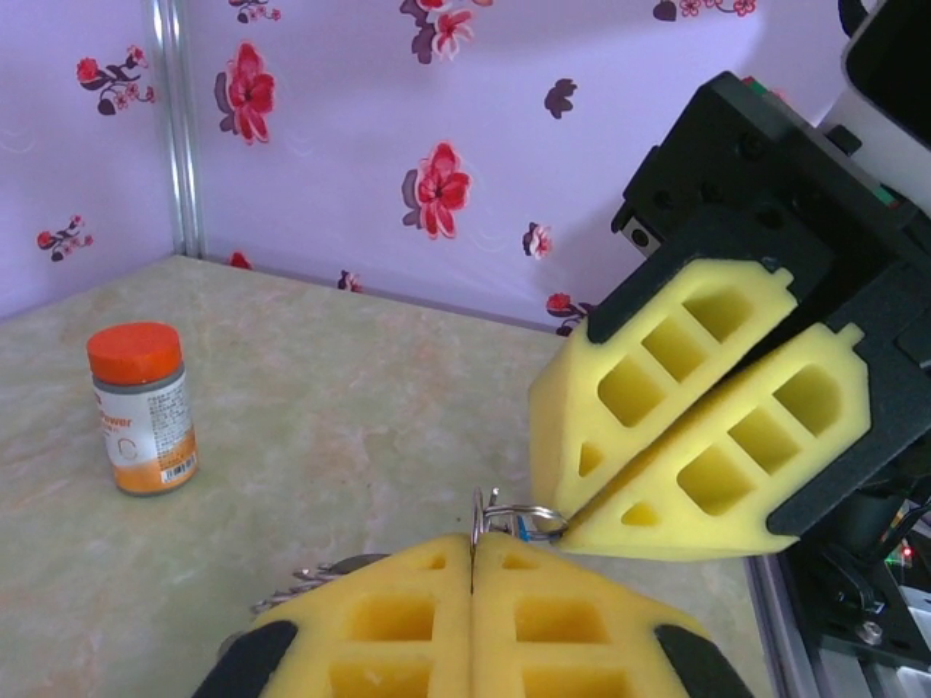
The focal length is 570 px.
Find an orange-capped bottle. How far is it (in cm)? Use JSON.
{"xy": [137, 359], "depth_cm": 34.2}
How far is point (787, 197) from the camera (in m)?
0.117
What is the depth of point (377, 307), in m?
0.710
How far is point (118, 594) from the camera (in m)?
0.319
